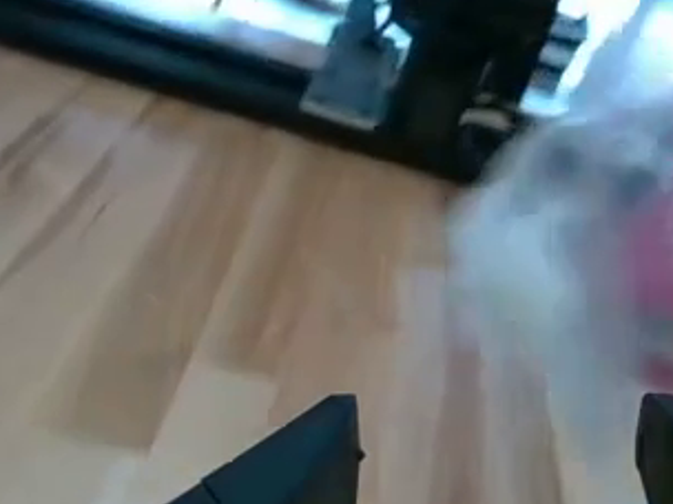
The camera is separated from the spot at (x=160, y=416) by 0.285 m.
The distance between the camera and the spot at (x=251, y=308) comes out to 0.348 m.
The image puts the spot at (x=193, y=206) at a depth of 0.404 m.
